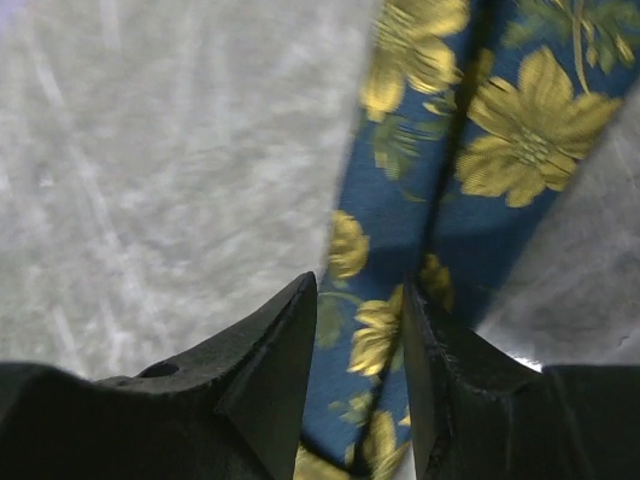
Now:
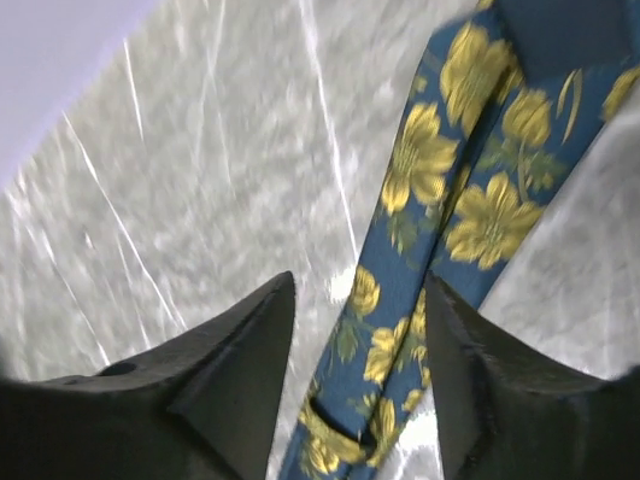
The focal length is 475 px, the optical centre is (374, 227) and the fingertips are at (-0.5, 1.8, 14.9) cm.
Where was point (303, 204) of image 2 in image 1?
[326, 189]
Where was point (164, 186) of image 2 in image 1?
[138, 127]
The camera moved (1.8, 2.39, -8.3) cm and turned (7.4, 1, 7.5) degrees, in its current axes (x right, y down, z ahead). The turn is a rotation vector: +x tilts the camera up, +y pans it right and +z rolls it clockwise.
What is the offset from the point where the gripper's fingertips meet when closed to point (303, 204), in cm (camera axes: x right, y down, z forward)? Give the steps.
Same point in image 1: (326, 189)
Lens distortion: small
With the camera's turn undone = (326, 189) rotated by (-7.4, -1, -7.5) degrees = (317, 257)
Parallax in y = 257 − 204 = 53 px
Pixels from centre = 257 − 227 = 30 px
Depth = (focal length × move down − pixels from centre × move ahead) ÷ parallax = (475 × 2.39 − 30 × (-8.3)) ÷ 53 = (1135.25 − (-249)) ÷ 53 = 1384.25 ÷ 53 = 26.1 cm
Right of the camera = (x − centre x) × depth ÷ focal length = (303 − 374) × 26.1 ÷ 475 = -3.9 cm
Down from the camera = (y − centre y) × depth ÷ focal length = (204 − 227) × 26.1 ÷ 475 = -1.3 cm
From the fingertips = (right, down, depth) − fingertips = (-3.9, -1.3, 26.1) − (-0.5, 1.8, 14.9) = (-3.4, -3.1, 11.2) cm
If I closed now, would that point be between the fingertips? no
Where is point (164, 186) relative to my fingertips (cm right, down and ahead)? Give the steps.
Same point in image 1: (138, 127)
Lens distortion: small
With the camera's turn undone = (138, 127) rotated by (-7.4, -1, -7.5) degrees = (124, 221)
Parallax in x = 124 − 164 = -40 px
Pixels from centre = 124 − 374 = -250 px
Depth = (focal length × move right − pixels from centre × move ahead) ÷ parallax = (475 × 1.8 − (-250) × (-8.3)) ÷ (-40) = (855 − 2075) ÷ (-40) = -1220 ÷ (-40) = 30.5 cm
Right of the camera = (x − centre x) × depth ÷ focal length = (164 − 374) × 30.5 ÷ 475 = -13.5 cm
Down from the camera = (y − centre y) × depth ÷ focal length = (186 − 227) × 30.5 ÷ 475 = -2.6 cm
From the fingertips = (right, down, depth) − fingertips = (-13.5, -2.6, 30.5) − (-0.5, 1.8, 14.9) = (-13.0, -4.4, 15.6) cm
If I closed now, would that point be between the fingertips? no
